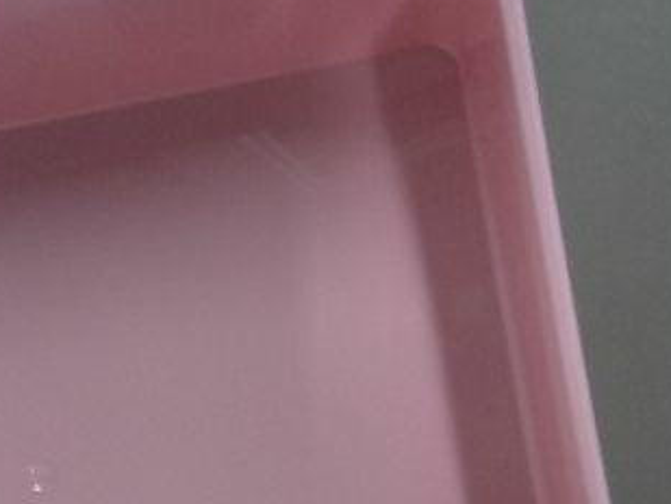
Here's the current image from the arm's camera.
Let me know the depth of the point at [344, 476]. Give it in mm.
Around 304 mm
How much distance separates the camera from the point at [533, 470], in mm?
Around 297 mm
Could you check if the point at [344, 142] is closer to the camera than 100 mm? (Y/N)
N
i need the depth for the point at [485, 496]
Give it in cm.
Around 29.9 cm
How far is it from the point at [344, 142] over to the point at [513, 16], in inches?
Around 4.4 in
